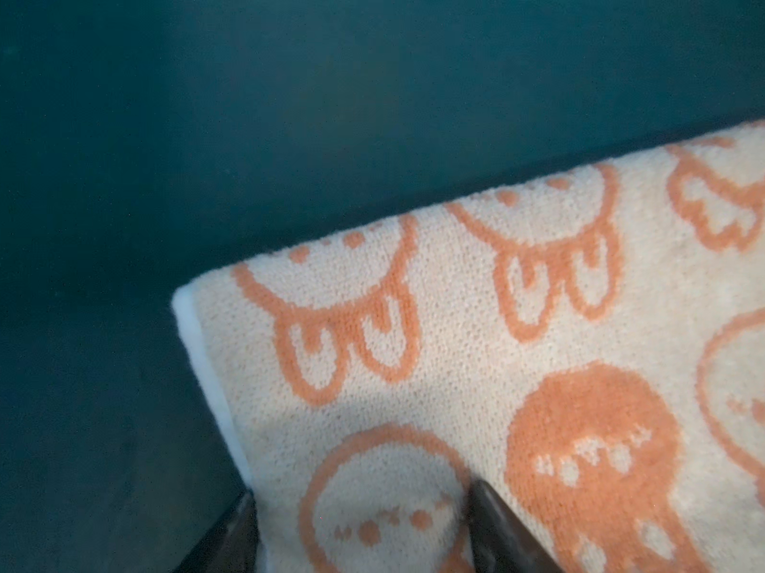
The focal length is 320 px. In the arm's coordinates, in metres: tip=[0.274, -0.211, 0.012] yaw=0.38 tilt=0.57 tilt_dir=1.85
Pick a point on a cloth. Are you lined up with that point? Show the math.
Cloth: pixel (564, 337)
Spot straight below the gripper: (359, 498)
Gap right in the image: about 0.056 m
Gap up in the image: about 0.042 m
Image right, in the arm's axes = (cos(yaw), sin(yaw)) = (cos(0.38), sin(0.38)) = (0.929, 0.371)
Image up, in the arm's axes = (-sin(yaw), cos(yaw)) = (-0.371, 0.929)
Move = gap right * image right + gap up * image up = 0.056 * (0.929, 0.371) + 0.042 * (-0.371, 0.929) = (0.036, 0.060) m
Target = tip + move = (0.274, -0.211) + (0.036, 0.060) = (0.310, -0.151) m
Length of the move = sqrt(0.036^2 + 0.060^2) = 0.070 m
Lined up (within 0.02 m)? 0.070 >= 0.02, so no
